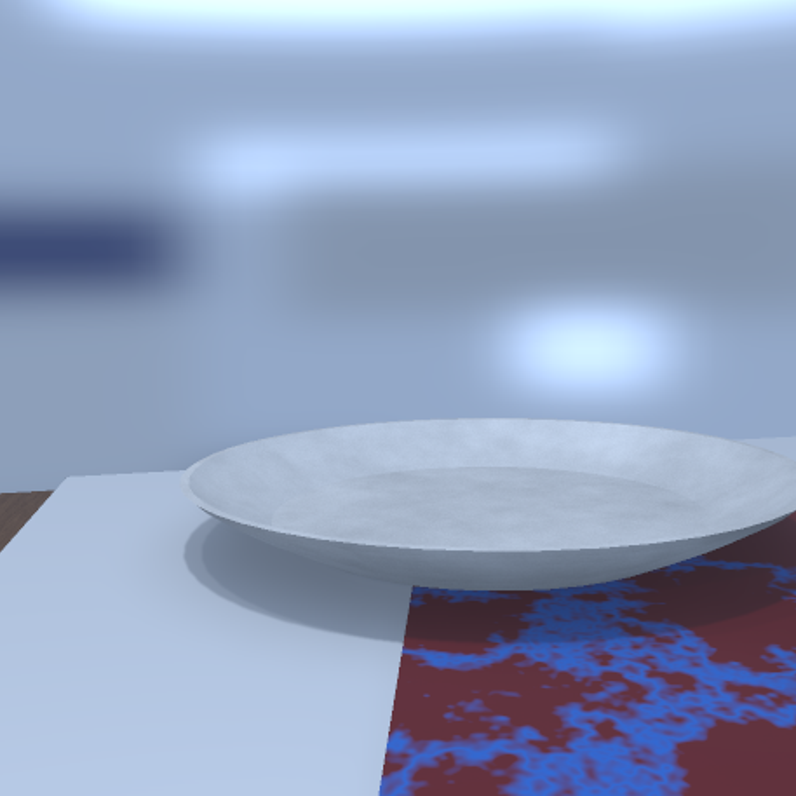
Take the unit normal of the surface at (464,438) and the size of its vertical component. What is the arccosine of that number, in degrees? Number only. 33
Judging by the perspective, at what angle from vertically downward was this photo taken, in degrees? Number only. 83
